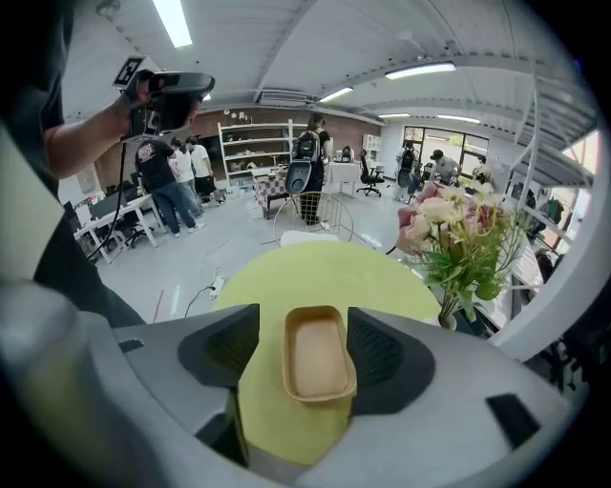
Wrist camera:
**Tell me which of the surface at (212, 202) and the surface at (263, 326) is more distant from the lens. Reply in plain English.**
Probably the surface at (212, 202).

**The container at (318, 355) closer than the surface at (324, 271)?**
yep

**Range to the surface at (229, 135)? Use m. Reply in plain English.**
Estimated at 3.235m.

**Where along the depth axis is the surface at (235, 287), counting from the camera? Use m. Reply in plain English.**
Close to 0.378m.

